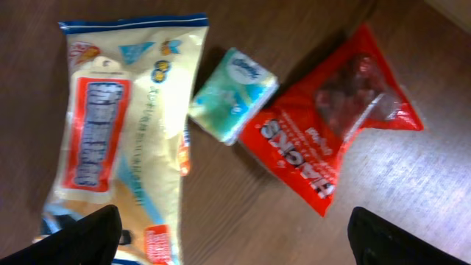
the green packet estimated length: 3.0in
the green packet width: 2.1in
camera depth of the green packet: 8.3in
